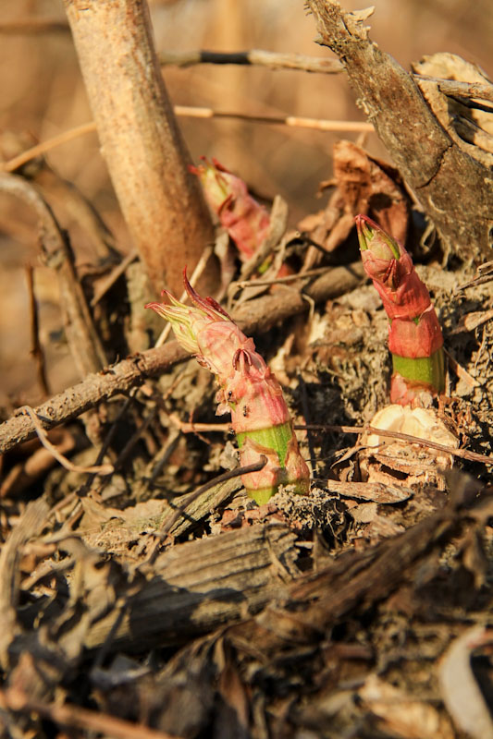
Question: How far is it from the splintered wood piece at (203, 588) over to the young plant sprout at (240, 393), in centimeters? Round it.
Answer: 5 cm.

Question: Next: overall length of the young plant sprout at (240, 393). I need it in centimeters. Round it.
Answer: 6 cm.

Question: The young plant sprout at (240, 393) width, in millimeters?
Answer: 18 mm.

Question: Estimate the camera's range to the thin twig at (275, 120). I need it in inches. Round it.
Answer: 14 in.

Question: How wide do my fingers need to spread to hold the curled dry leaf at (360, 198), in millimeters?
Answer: 38 mm.

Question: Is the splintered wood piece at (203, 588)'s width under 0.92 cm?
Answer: No.

